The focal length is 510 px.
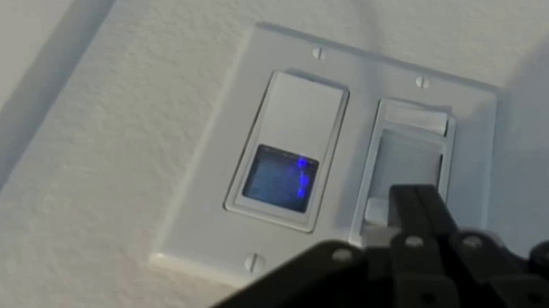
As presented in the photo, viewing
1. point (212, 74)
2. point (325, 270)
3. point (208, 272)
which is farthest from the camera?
point (212, 74)

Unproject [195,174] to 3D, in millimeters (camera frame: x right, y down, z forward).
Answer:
(-29, 8, 192)

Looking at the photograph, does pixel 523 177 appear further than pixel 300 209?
Yes

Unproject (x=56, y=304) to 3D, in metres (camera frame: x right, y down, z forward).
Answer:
(-0.069, 0.048, 0.169)

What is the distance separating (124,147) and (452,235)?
12.7 cm

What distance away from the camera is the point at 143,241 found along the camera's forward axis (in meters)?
0.18

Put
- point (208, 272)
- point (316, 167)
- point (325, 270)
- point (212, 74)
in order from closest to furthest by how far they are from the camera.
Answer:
point (325, 270) → point (208, 272) → point (316, 167) → point (212, 74)

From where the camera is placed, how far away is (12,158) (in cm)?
19.3

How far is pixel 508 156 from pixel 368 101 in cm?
6.5

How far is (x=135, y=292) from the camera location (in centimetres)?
17.3

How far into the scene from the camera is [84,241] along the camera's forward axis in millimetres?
180

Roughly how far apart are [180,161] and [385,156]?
7.9 cm

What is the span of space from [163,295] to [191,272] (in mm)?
11

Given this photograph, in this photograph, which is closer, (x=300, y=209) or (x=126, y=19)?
(x=300, y=209)

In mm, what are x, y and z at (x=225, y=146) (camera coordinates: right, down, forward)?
(-18, -3, 198)

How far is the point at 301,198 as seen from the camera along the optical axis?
0.19 m

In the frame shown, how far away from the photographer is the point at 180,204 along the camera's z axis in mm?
186

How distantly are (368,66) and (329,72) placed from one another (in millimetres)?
19

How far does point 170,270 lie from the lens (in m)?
0.18

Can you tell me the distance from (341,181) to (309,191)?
0.043ft

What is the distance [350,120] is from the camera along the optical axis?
0.680ft

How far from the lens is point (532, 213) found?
19.8 cm

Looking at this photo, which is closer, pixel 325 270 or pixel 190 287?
pixel 325 270
